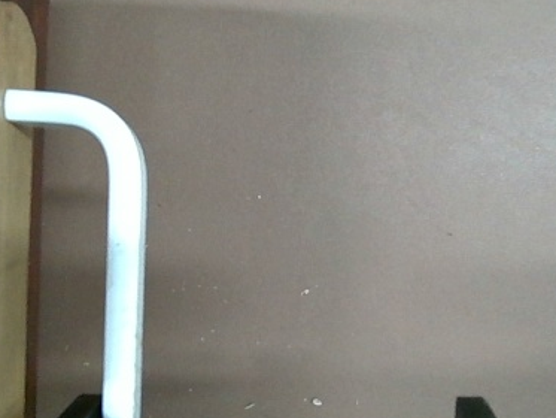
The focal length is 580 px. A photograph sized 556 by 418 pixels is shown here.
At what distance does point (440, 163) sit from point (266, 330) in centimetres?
11.8

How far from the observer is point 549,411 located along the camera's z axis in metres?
0.28

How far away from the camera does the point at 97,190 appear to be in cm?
28.2

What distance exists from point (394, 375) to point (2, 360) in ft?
0.63

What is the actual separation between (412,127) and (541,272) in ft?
0.32

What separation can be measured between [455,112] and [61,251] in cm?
20.2

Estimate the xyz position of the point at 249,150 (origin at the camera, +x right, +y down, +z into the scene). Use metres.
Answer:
(-0.013, -0.028, 0.281)

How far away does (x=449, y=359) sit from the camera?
0.923 feet

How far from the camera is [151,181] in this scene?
0.28 meters

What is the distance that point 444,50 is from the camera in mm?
280

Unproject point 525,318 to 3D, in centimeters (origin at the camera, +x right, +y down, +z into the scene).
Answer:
(12.4, 5.5, 28.1)

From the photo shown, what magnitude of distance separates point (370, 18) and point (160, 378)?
20.2cm

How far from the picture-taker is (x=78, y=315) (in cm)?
28.2

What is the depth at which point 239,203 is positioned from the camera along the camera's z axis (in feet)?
0.92

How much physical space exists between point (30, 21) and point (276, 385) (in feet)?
0.64

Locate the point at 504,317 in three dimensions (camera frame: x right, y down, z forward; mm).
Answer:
(113, 54, 281)

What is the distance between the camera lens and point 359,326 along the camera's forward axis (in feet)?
0.92

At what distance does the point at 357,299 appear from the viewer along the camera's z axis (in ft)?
0.92
